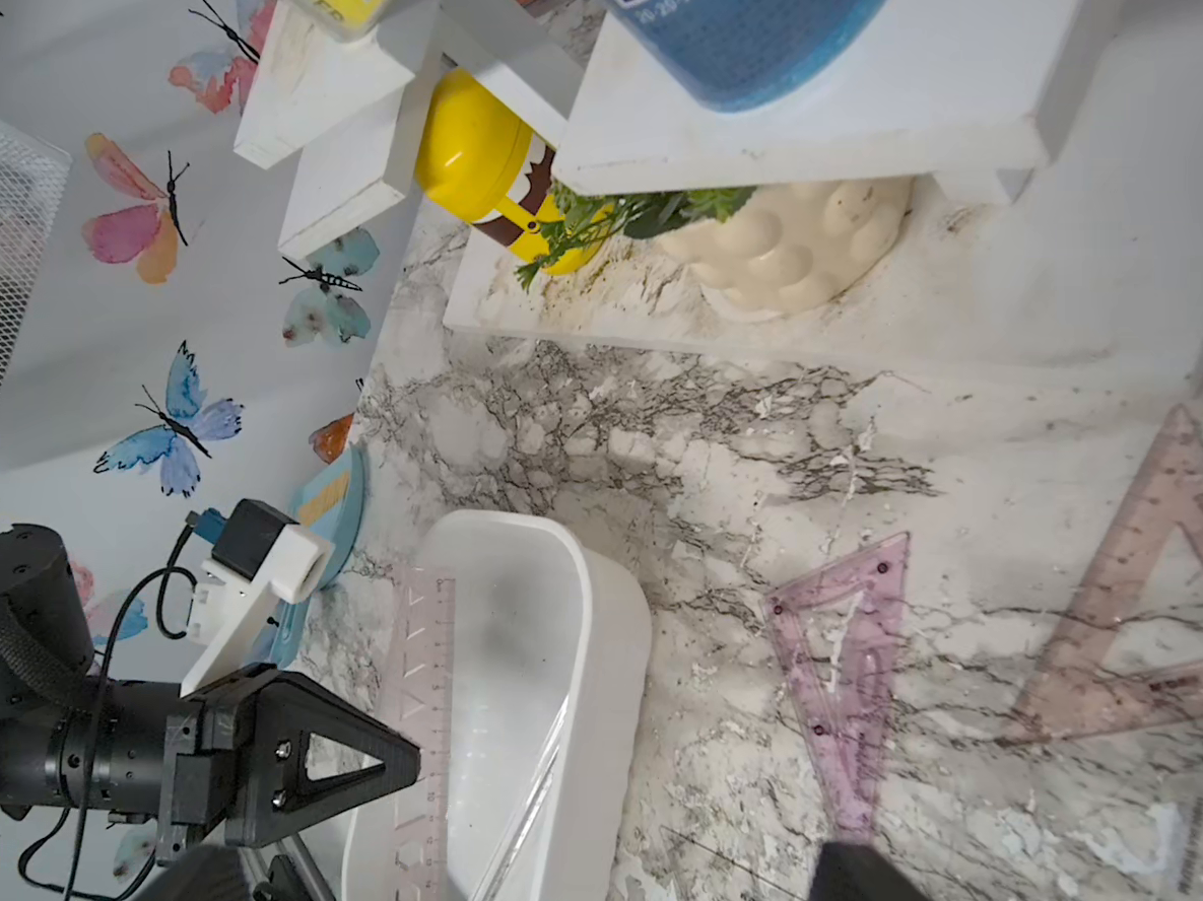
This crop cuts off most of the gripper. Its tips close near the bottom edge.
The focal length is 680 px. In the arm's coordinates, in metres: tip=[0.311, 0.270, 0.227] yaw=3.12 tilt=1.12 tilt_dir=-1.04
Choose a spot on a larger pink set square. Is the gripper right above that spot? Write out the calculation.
Larger pink set square: at (1176, 705)
Going straight down, the gripper lands at: (991, 854)
Error right in the picture ≈ 0.059 m
Error up in the picture ≈ 0.039 m
Picture right, in the arm's axes = (cos(yaw), sin(yaw)) = (cos(3.12), sin(3.12)) = (-1.000, 0.022)
Picture up, in the arm's axes = (-sin(yaw), cos(yaw)) = (-0.022, -1.000)
Move = error right × picture right + error up × picture up = 0.059 × (-1.000, 0.022) + 0.039 × (-0.022, -1.000) = (-0.060, -0.038) m
New position = tip + move = (0.311, 0.270) + (-0.060, -0.038) = (0.251, 0.232) m
Length of the move = √((-0.060)² + (-0.038)²) = 0.071 m
Lined up (within 0.02 m)? 0.071 ≥ 0.02, so no
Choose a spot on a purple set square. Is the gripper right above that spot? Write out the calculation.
Purple set square: at (885, 627)
Going straight down, the gripper lands at: (991, 854)
Error right in the picture ≈ -0.018 m
Error up in the picture ≈ 0.076 m
Picture right, in the arm's axes = (cos(yaw), sin(yaw)) = (cos(3.12), sin(3.12)) = (-1.000, 0.022)
Picture up, in the arm's axes = (-sin(yaw), cos(yaw)) = (-0.022, -1.000)
Move = error right × picture right + error up × picture up = -0.018 × (-1.000, 0.022) + 0.076 × (-0.022, -1.000) = (0.016, -0.076) m
New position = tip + move = (0.311, 0.270) + (0.016, -0.076) = (0.327, 0.194) m
Length of the move = √(0.016² + (-0.076)²) = 0.078 m
Lined up (within 0.02 m)? 0.078 ≥ 0.02, so no
